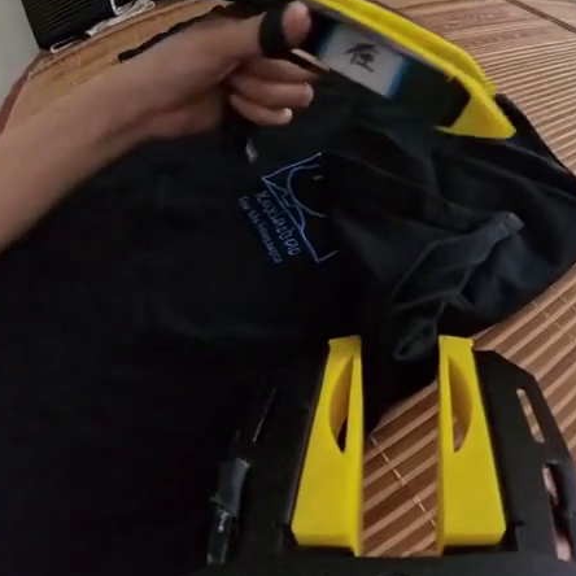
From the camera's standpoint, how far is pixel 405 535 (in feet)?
0.619

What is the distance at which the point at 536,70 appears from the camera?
46.2cm

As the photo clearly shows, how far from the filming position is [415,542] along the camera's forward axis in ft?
0.601

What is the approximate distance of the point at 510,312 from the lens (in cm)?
24.3

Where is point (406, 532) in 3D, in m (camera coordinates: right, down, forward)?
(0.064, 0.154, 0.189)

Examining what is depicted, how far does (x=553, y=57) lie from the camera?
1.596 ft

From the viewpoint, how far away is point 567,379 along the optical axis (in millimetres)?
206

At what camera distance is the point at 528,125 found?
365mm

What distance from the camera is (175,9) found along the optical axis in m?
1.001

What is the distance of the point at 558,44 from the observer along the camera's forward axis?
522 millimetres
